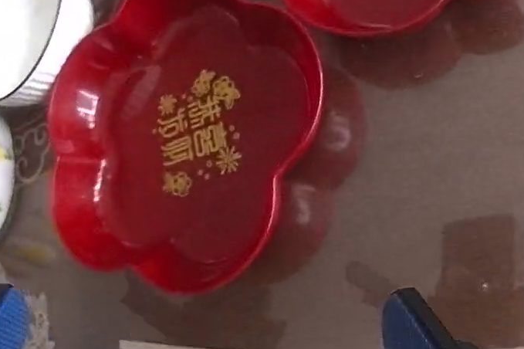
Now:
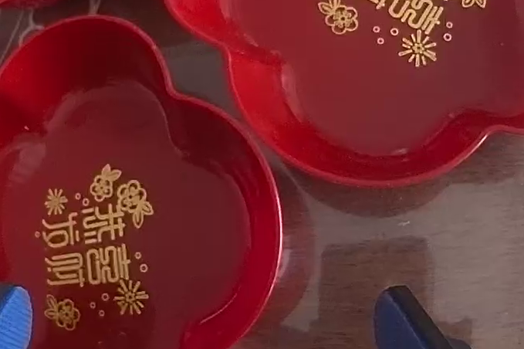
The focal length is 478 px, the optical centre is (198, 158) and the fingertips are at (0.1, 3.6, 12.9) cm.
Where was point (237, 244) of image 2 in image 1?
[301, 105]
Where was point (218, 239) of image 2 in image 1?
[287, 103]
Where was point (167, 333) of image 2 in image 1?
[256, 180]
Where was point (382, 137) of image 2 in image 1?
[394, 16]
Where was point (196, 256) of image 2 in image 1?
[273, 118]
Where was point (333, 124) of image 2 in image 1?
[359, 14]
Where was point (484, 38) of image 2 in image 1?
out of view
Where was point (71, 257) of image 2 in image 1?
[182, 140]
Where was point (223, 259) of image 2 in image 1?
[292, 115]
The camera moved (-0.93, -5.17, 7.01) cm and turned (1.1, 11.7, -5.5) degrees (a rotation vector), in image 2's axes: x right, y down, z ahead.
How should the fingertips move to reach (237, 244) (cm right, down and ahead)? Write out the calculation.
Same point in image 1: (301, 105)
Lens distortion: small
With the camera's turn undone = (301, 105) rotated by (-1.1, -11.7, 5.5) degrees = (206, 121)
Disparity in y = 121 - 244 = -123 px
Pixels from centre = 121 - 158 = -37 px
Depth = (focal length · move down - pixels from centre · move ahead) / disparity = (478 · (-5.17) - (-37) · 7.01) / (-123) = (-2471.26 - (-259.37)) / (-123) = -2211.89 / (-123) = 18.0 cm
Right of the camera = (x - centre x) · depth / focal length = (237 - 198) · 18.0 / 478 = 1.5 cm
Down from the camera = (y - centre y) · depth / focal length = (244 - 158) · 18.0 / 478 = 3.2 cm
Offset = (right, down, depth) - fingertips = (1.5, 3.2, 18.0) - (0.1, 3.6, 12.9) = (1.4, -0.4, 5.1) cm
Between the fingers? no
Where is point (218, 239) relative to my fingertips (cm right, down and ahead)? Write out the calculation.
Same point in image 1: (287, 103)
Lens distortion: small
With the camera's turn undone = (287, 103) rotated by (-1.1, -11.7, 5.5) degrees = (193, 117)
Disparity in y = 117 - 239 = -122 px
Pixels from centre = 117 - 158 = -41 px
Depth = (focal length · move down - pixels from centre · move ahead) / disparity = (478 · (-5.17) - (-41) · 7.01) / (-122) = (-2471.26 - (-287.41)) / (-122) = -2183.85 / (-122) = 17.9 cm
Right of the camera = (x - centre x) · depth / focal length = (218 - 198) · 17.9 / 478 = 0.7 cm
Down from the camera = (y - centre y) · depth / focal length = (239 - 158) · 17.9 / 478 = 3.0 cm
Offset = (right, down, depth) - fingertips = (0.7, 3.0, 17.9) - (0.1, 3.6, 12.9) = (0.6, -0.6, 5.0) cm
Between the fingers? no
